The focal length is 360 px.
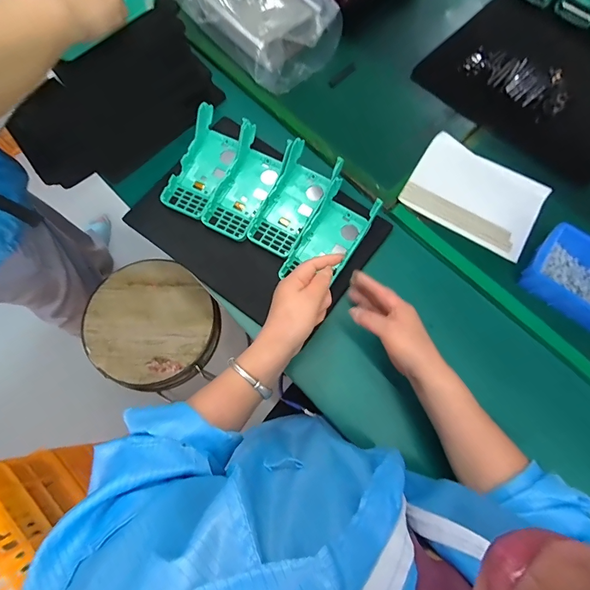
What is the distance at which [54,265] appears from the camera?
2.281 ft

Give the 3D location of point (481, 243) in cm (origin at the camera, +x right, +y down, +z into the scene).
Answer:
(28.1, -7.7, 54.5)

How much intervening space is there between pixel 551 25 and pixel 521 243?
474mm

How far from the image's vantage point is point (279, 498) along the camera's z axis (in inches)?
10.48

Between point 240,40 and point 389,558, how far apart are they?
731 mm

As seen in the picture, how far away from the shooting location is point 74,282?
798 millimetres

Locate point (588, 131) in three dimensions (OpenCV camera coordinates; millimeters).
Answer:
(495, -275, 610)

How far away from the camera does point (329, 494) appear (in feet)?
0.898

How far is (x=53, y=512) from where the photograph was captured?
25.30 inches

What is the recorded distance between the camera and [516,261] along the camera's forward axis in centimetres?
53.6

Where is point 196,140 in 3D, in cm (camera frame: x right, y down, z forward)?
(-15.6, -24.5, 57.3)

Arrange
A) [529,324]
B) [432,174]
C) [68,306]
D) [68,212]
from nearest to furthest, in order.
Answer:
[529,324] < [432,174] < [68,306] < [68,212]

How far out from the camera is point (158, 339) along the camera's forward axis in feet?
2.547

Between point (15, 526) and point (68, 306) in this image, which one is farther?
point (68, 306)

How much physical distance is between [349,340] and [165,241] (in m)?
0.314

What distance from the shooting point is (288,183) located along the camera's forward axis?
0.569 meters

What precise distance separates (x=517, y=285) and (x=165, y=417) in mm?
495

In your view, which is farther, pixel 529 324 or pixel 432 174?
pixel 432 174

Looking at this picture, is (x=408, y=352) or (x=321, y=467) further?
(x=408, y=352)

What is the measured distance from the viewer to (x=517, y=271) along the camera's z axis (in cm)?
53.3

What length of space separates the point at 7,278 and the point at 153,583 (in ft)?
2.011

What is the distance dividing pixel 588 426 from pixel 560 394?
0.056m

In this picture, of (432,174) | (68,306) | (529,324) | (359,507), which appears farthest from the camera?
(68,306)
